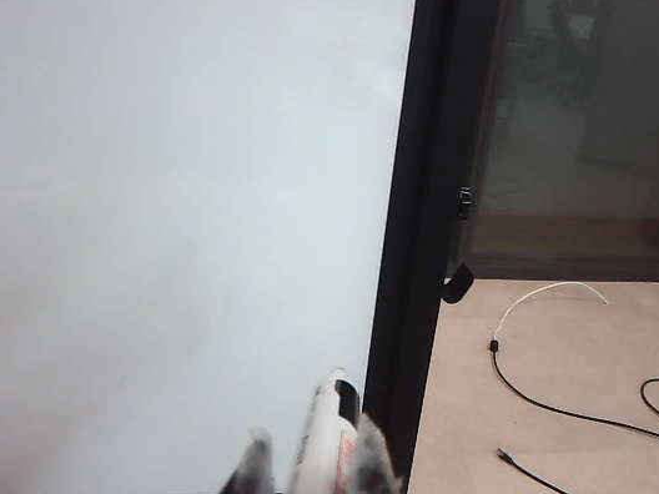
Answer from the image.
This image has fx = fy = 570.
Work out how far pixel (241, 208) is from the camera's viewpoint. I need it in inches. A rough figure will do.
~12 in

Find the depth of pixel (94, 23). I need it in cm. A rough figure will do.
~27 cm

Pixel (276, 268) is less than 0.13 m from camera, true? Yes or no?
No

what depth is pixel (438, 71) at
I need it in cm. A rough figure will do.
~28 cm

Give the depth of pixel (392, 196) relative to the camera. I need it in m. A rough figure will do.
~0.31 m

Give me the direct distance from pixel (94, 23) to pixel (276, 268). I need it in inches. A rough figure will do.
~6 in

